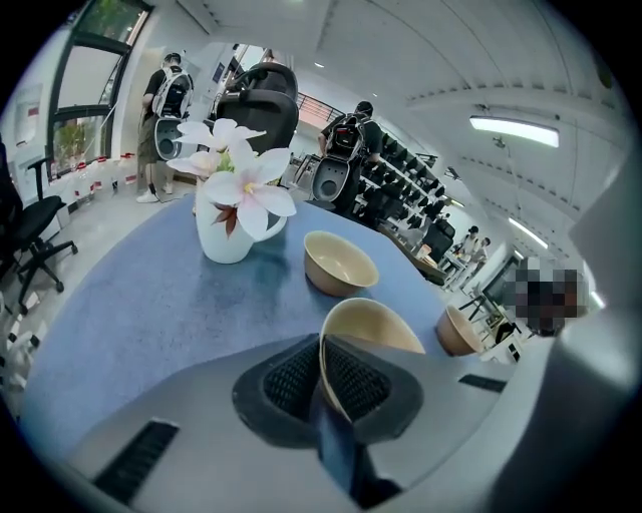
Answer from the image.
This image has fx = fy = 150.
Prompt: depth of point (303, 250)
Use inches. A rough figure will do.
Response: That's 11 in.

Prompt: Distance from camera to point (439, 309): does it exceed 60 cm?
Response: no

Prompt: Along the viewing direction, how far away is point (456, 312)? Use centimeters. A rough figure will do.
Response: Approximately 26 cm.

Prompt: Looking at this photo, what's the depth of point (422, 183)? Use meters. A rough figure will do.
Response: It's about 2.53 m away.

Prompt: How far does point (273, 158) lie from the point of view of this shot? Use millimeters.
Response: Its depth is about 101 mm.

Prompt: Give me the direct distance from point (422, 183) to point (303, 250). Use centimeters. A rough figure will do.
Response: Somewhere around 346 cm.

